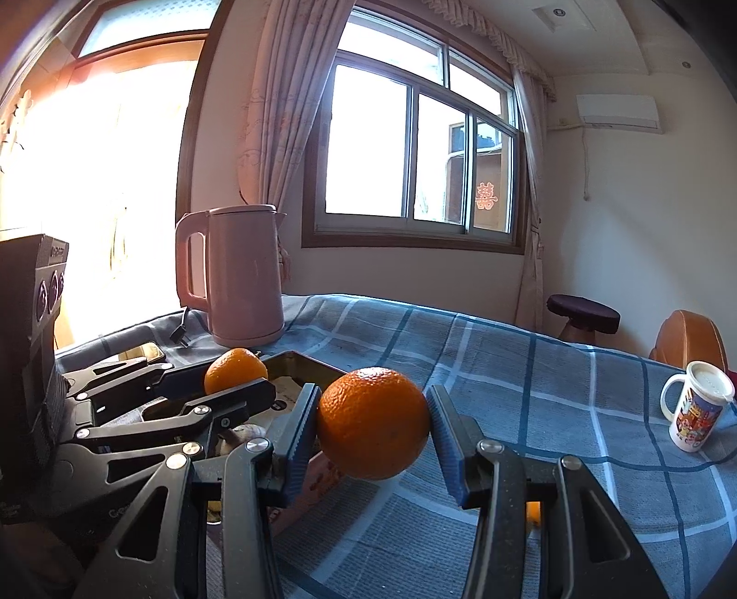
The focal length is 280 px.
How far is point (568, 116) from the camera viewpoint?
1.565 m

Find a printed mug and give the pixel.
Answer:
[695, 412]

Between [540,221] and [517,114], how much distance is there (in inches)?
37.99

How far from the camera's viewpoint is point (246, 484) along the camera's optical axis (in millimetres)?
58

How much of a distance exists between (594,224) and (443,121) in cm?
149.4

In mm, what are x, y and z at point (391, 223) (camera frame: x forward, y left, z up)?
(1452, -106, 503)

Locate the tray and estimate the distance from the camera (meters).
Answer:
(308, 361), 0.316 meters

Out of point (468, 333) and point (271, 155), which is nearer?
point (468, 333)

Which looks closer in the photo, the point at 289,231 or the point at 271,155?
the point at 271,155

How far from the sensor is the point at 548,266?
7.135ft

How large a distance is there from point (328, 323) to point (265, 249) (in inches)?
6.48

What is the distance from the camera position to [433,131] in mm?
1447

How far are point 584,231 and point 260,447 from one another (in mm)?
2637

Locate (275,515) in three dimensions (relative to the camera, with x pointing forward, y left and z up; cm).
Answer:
(14.3, 6.3, -12.9)

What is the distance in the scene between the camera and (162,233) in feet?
2.914

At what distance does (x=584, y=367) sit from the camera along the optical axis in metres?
0.317

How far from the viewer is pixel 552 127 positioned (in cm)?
173.3

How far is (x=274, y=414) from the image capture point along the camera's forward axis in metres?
0.277

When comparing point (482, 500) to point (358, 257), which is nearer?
point (482, 500)
